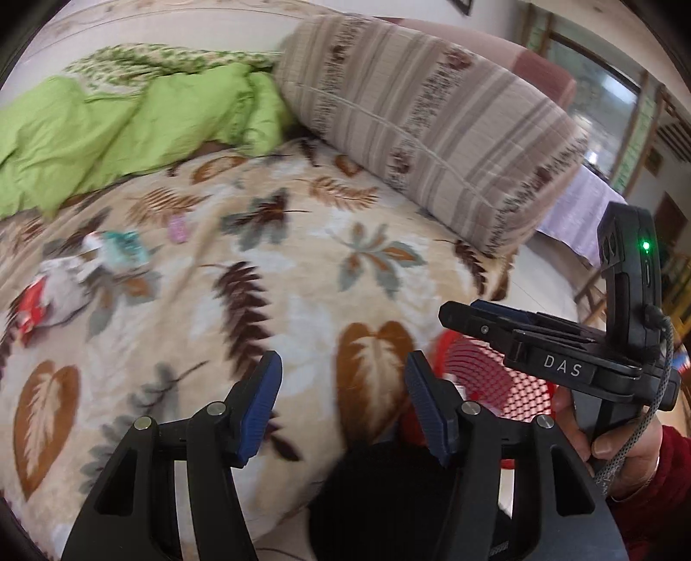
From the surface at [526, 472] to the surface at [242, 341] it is 24 centimeters.
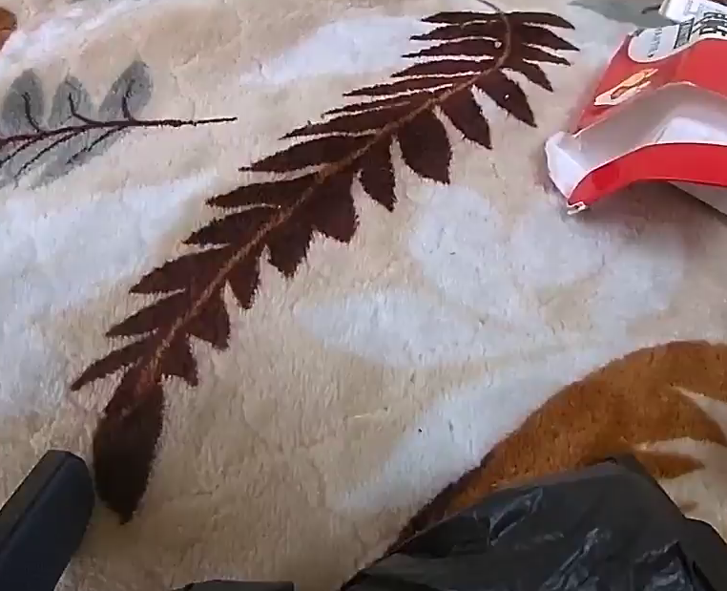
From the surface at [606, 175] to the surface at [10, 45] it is 25 centimeters.
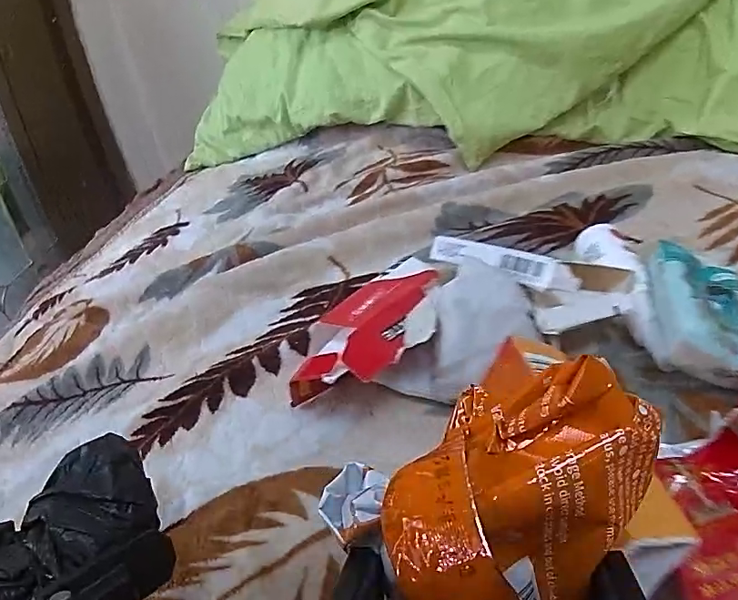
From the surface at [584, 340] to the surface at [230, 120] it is 63 centimeters.
